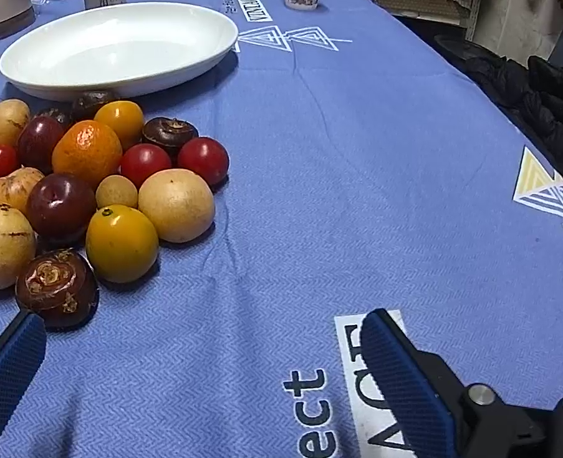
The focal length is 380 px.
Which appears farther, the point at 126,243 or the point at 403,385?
the point at 126,243

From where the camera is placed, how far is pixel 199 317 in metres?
0.175

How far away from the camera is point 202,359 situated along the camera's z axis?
0.523 feet

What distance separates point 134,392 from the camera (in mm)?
144

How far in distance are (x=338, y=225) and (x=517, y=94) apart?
1.103 meters

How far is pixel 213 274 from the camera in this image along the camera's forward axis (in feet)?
0.636

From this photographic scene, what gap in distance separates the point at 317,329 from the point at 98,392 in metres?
0.104

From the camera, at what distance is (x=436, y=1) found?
4.338ft

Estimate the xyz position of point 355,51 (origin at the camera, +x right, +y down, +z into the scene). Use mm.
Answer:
(98, -212, 428)

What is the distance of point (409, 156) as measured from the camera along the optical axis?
286 millimetres

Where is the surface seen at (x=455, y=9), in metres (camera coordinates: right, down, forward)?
(0.816, -0.915, 1.355)

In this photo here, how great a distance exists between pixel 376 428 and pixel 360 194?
15.0 cm

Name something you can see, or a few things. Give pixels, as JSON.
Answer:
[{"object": "brown water chestnut", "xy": [57, 288]}]

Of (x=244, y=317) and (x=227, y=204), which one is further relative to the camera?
(x=227, y=204)

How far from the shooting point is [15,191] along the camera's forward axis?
7.09 inches

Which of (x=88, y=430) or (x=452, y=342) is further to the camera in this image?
(x=452, y=342)

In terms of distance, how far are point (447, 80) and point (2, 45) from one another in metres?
0.620

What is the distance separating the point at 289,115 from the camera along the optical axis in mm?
308
